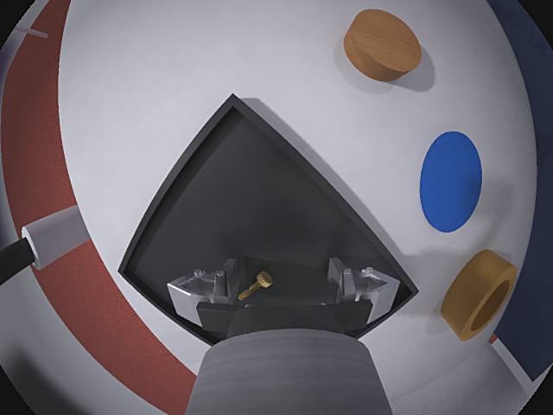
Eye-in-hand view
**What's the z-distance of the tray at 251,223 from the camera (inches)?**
Roughly 5.3 in from the viewpoint.

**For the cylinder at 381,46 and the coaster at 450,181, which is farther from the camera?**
The coaster is further away.

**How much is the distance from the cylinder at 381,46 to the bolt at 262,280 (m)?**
Around 0.177 m, point to point.

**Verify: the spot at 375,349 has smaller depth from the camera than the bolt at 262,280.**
no

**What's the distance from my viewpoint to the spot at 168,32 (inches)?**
Somewhere near 3.9 in.

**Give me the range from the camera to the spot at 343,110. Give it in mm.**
The camera is 115 mm from the spot at 343,110.

